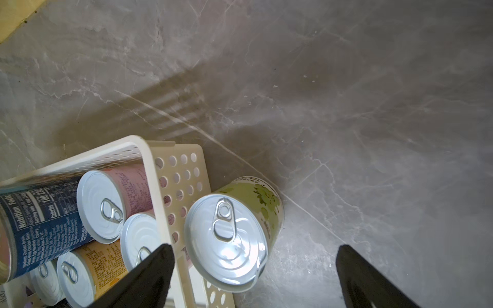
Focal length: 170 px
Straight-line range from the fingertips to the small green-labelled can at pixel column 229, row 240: 4.6 cm.
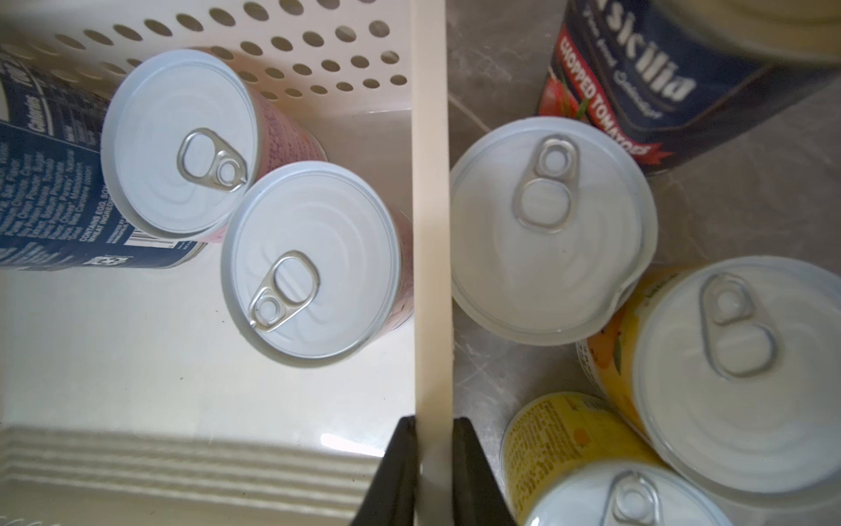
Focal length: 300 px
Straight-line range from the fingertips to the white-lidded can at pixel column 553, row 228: 7.6 cm.
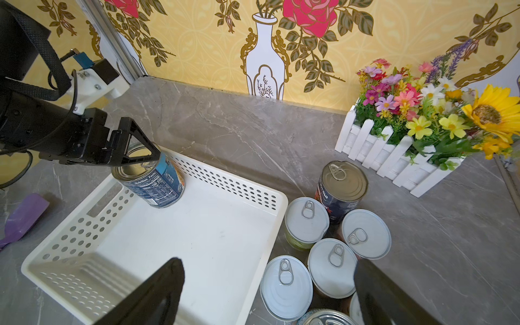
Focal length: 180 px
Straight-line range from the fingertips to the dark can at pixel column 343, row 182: 23.7 cm.
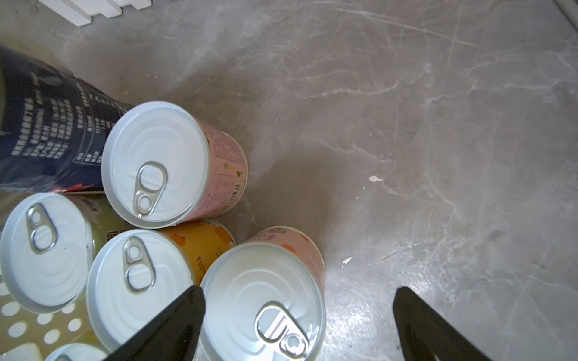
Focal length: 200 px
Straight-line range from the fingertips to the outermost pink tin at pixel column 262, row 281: 2.8 cm.
